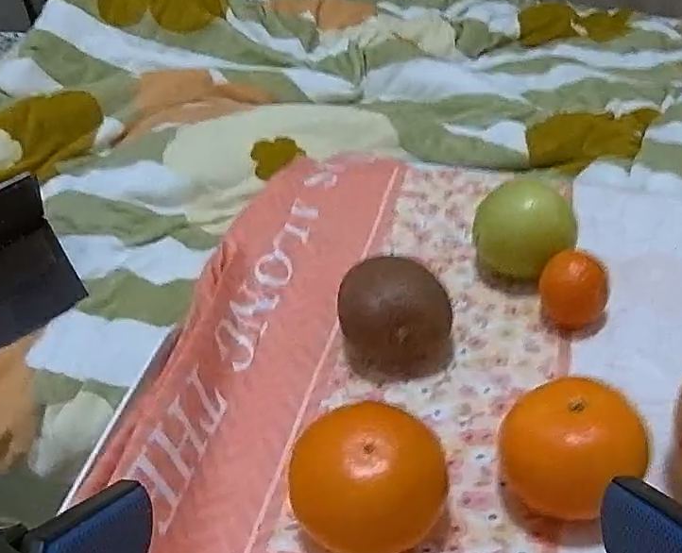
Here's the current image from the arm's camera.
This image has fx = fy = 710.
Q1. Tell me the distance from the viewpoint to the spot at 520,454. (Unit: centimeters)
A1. 24.1 centimeters.

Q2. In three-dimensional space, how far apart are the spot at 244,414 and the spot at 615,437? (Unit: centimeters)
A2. 16.1 centimeters.

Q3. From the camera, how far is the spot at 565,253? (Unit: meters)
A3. 0.331 meters.

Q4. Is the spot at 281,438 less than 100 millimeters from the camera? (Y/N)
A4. N.

